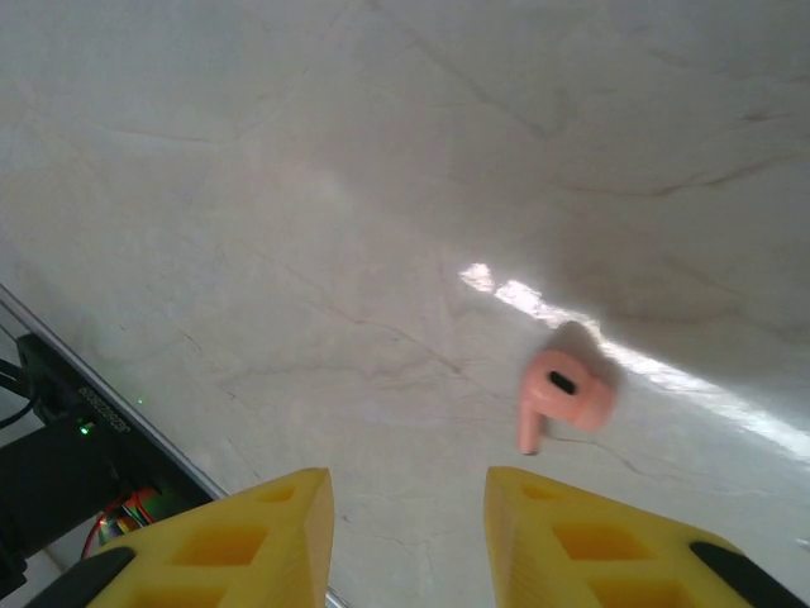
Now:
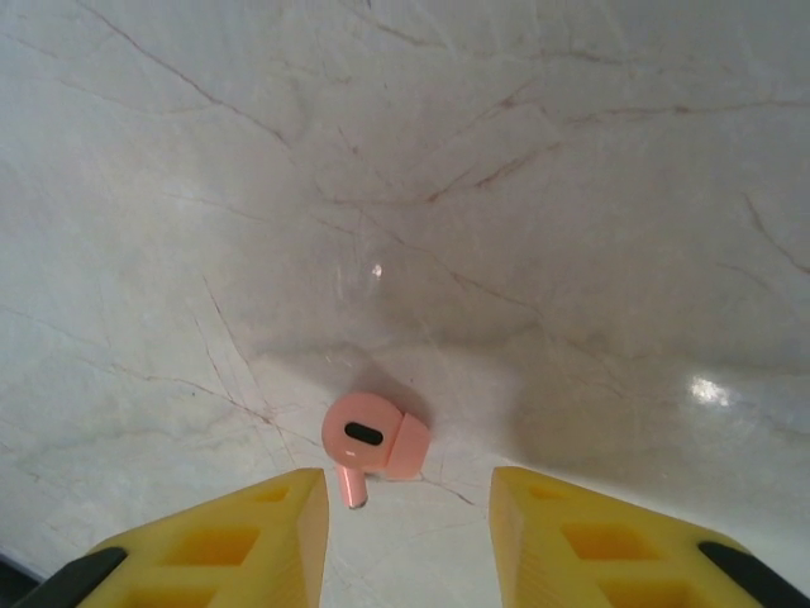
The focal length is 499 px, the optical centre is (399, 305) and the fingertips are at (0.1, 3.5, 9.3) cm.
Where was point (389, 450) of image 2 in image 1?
[581, 403]
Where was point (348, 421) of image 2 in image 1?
[547, 372]
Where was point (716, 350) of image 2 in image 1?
out of view
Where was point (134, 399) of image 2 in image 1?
[340, 338]
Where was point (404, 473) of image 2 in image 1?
[589, 427]
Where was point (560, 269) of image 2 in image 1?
[772, 263]
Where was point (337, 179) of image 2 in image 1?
[579, 170]
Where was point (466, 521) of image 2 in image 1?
[629, 486]
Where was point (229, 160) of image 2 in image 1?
[486, 147]
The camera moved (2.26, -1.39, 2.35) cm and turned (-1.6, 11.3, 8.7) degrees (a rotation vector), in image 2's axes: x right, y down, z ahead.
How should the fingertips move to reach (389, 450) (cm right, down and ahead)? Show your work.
Match in image 1: (581, 403)
Lens distortion: small
With the camera's turn undone = (581, 403) rotated by (1.6, -11.3, -8.7) degrees = (486, 364)
Disparity in x = 486 − 389 = 97 px
Pixels from centre = 486 − 399 = 87 px
Depth = (focal length × move right − pixels from centre × move ahead) / disparity = (499 × 2.26 − 87 × 2.35) / 97 = (1127.74 − 204.45) / 97 = 923.29 / 97 = 9.5 cm
Right of the camera = (x − centre x) × depth / focal length = (389 − 399) × 9.5 / 499 = -0.2 cm
Down from the camera = (y − centre y) × depth / focal length = (450 − 305) × 9.5 / 499 = 2.8 cm
Offset = (right, down, depth) − fingertips = (-0.2, 2.8, 9.5) − (0.1, 3.5, 9.3) = (-0.3, -0.7, 0.2) cm
Between the fingers? maybe
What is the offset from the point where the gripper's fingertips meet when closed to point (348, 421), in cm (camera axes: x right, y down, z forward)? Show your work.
Match in image 1: (547, 372)
Lens distortion: small
With the camera's turn undone = (547, 372) rotated by (1.6, -11.3, -8.7) degrees = (452, 341)
Disparity in x = 452 − 348 = 104 px
Pixels from centre = 452 − 399 = 53 px
Depth = (focal length × move right − pixels from centre × move ahead) / disparity = (499 × 2.26 − 53 × 2.35) / 104 = (1127.74 − 124.55) / 104 = 1003.19 / 104 = 9.6 cm
Right of the camera = (x − centre x) × depth / focal length = (348 − 399) × 9.6 / 499 = -1.0 cm
Down from the camera = (y − centre y) × depth / focal length = (421 − 305) × 9.6 / 499 = 2.2 cm
Offset = (right, down, depth) − fingertips = (-1.0, 2.2, 9.6) − (0.1, 3.5, 9.3) = (-1.1, -1.3, 0.3) cm
Between the fingers? maybe
